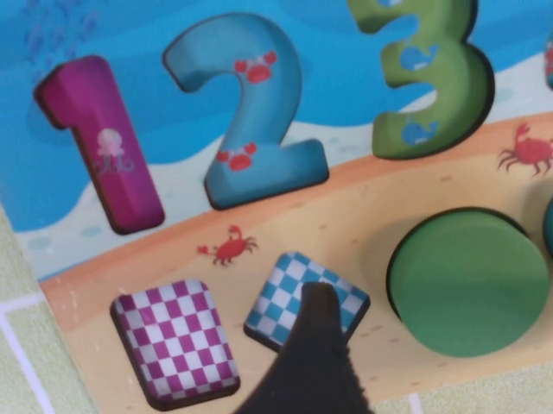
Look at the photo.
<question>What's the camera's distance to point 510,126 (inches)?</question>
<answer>4.3</answer>
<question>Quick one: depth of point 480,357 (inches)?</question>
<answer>5.0</answer>
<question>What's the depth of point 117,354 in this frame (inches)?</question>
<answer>5.1</answer>
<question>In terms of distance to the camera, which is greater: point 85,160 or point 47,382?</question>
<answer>point 47,382</answer>
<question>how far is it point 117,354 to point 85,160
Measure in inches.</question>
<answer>1.9</answer>
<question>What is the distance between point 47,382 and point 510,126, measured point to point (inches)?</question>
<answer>5.0</answer>
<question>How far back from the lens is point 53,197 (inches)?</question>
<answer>4.6</answer>
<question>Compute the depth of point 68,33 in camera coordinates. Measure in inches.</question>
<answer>4.2</answer>
